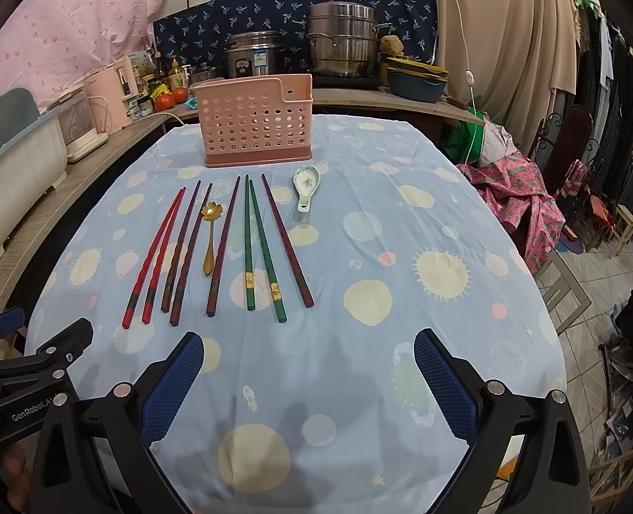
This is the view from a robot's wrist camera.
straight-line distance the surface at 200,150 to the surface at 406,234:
42.5 centimeters
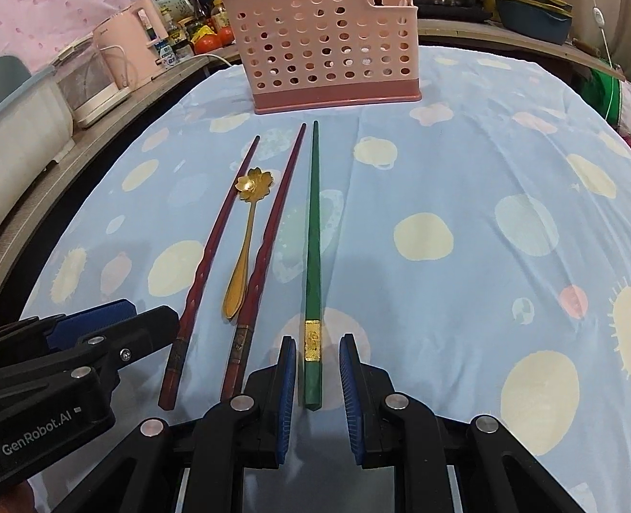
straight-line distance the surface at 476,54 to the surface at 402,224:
46.4 centimeters
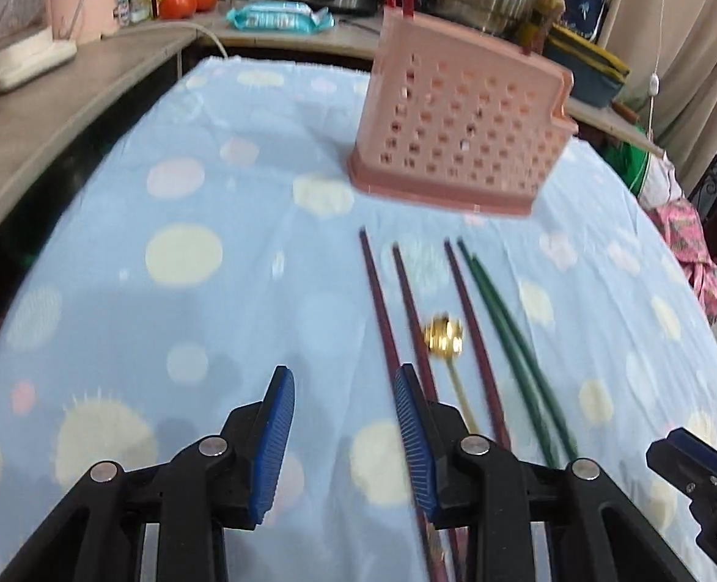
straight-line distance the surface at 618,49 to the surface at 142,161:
136.8 centimeters
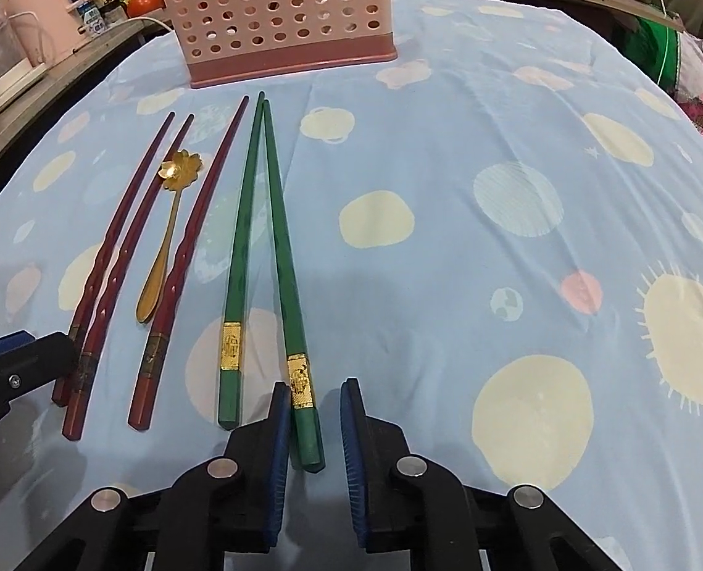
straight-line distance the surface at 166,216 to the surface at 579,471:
22.3 centimeters
